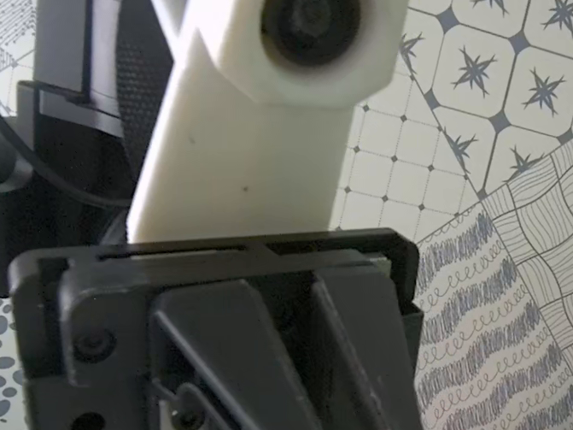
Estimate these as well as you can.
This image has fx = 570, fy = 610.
Question: Which is the more distant of pixel (434, 296) and pixel (312, 218)?
Answer: Looks like pixel (434, 296).

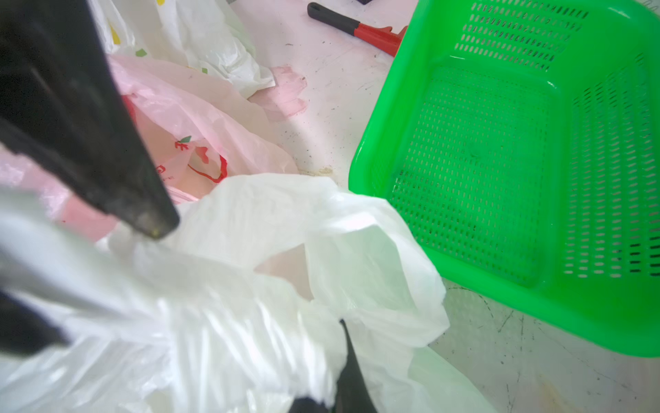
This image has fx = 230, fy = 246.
Question: Which is the more distant of pixel (560, 35) and the pink bag at (200, 117)?
Answer: Looks like pixel (560, 35).

